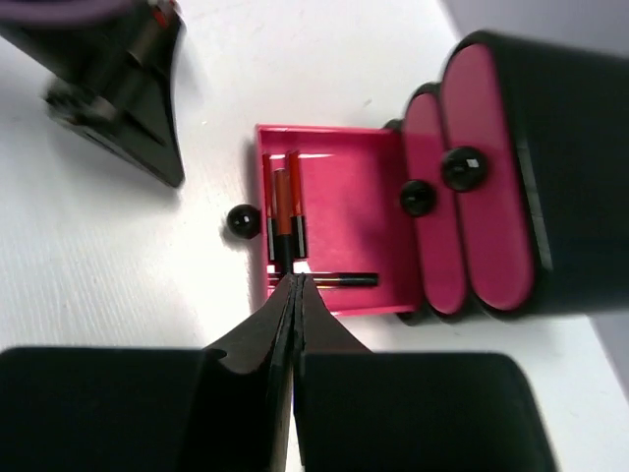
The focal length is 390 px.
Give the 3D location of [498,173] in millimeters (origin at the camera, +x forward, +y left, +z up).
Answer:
(230, -111, 41)

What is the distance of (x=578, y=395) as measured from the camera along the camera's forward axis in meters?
0.417

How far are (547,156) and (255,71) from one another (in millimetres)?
289

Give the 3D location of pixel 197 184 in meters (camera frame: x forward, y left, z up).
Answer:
(0.350, 0.107, 0.052)

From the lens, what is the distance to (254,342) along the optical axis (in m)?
0.083

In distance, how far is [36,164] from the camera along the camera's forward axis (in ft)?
1.034

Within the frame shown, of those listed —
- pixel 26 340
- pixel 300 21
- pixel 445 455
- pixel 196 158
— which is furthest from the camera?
pixel 300 21

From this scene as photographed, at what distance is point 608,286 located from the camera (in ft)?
0.749

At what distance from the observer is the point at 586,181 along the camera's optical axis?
0.761ft

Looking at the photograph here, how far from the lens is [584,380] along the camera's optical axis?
1.390 feet

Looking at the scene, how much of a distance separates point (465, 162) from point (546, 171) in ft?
0.151

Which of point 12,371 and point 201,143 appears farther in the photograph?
point 201,143

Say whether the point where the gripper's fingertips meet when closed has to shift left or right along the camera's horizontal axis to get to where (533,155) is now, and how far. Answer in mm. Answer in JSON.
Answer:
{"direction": "right", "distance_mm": 135}

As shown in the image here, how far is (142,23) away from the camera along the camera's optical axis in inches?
9.15

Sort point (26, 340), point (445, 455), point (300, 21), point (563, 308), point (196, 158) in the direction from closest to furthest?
point (445, 455) → point (563, 308) → point (26, 340) → point (196, 158) → point (300, 21)

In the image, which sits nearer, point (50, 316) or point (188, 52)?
point (50, 316)

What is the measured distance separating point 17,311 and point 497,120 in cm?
36.4

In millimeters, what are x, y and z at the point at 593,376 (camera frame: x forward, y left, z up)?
(428, -313, -151)

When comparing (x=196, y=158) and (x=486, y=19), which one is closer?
(x=196, y=158)

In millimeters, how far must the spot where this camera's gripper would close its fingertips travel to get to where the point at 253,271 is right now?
203

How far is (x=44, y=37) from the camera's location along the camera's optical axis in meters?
0.210

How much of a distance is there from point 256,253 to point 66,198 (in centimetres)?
16.3

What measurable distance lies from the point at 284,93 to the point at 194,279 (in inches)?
8.28

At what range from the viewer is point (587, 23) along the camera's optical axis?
1.153ft

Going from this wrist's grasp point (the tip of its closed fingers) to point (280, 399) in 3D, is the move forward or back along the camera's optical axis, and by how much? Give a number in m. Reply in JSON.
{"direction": "back", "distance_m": 0.102}

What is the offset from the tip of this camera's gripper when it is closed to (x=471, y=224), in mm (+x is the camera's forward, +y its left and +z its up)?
(105, -110, 28)

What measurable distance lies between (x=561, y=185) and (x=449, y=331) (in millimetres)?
207
